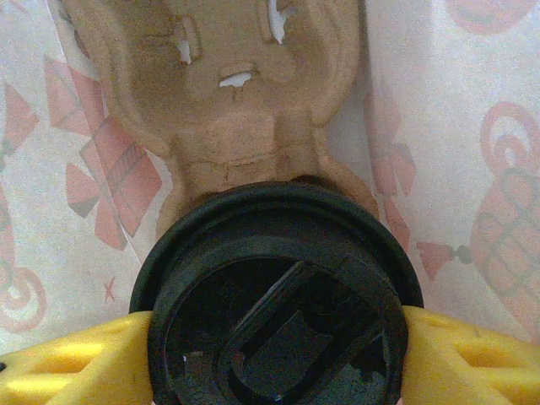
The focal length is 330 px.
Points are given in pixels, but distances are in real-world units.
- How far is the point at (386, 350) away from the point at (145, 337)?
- My estimate is 5.9 cm.
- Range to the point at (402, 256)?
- Somewhere near 9.2 cm.
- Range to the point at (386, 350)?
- It's 8.0 cm away.
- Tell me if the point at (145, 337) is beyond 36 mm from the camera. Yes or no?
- yes
